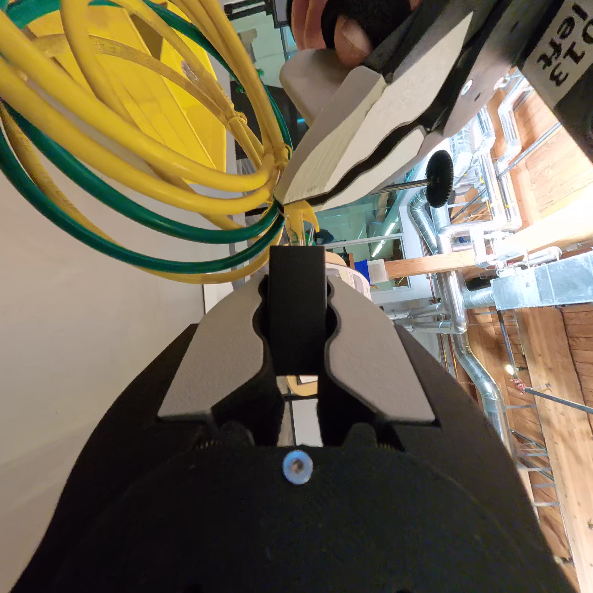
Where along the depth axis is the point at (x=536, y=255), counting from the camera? 2207 mm
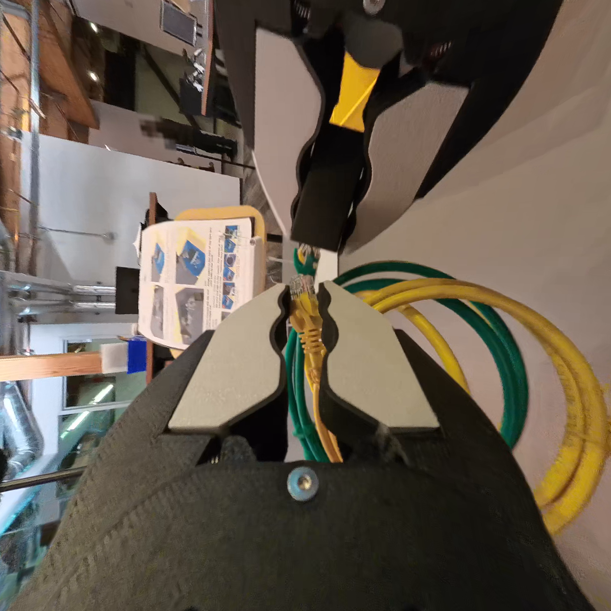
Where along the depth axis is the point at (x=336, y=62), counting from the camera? 99 mm
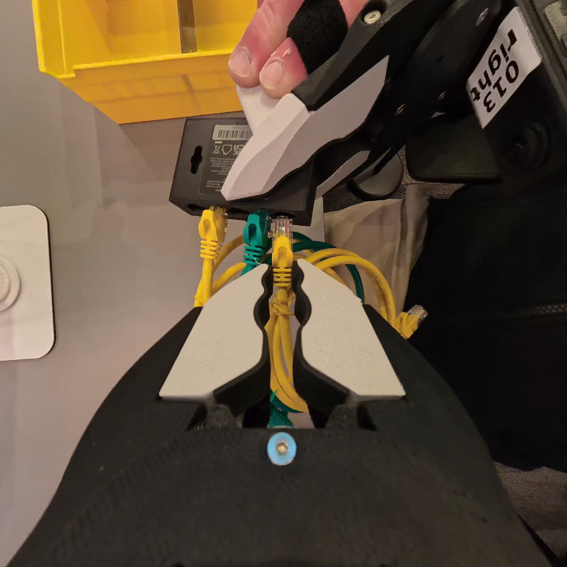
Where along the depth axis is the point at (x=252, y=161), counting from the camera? 112 mm
